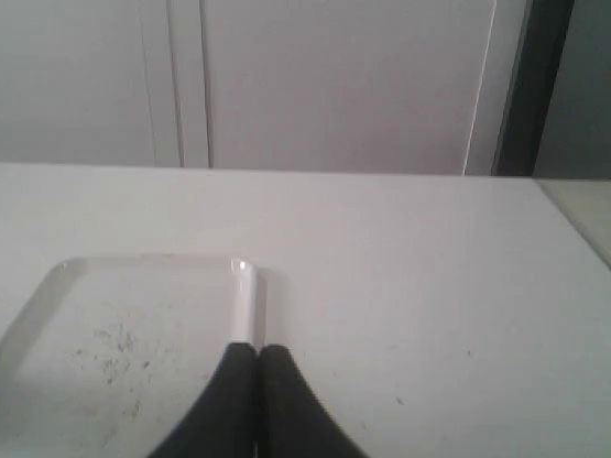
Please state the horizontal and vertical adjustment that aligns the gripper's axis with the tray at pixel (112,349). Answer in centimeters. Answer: The sideways and vertical offset from the gripper's axis to the tray at pixel (112,349) is 10.8 cm to the left and 15.3 cm down.
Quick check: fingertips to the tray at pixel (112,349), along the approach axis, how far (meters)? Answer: The tray at pixel (112,349) is 0.264 m ahead.
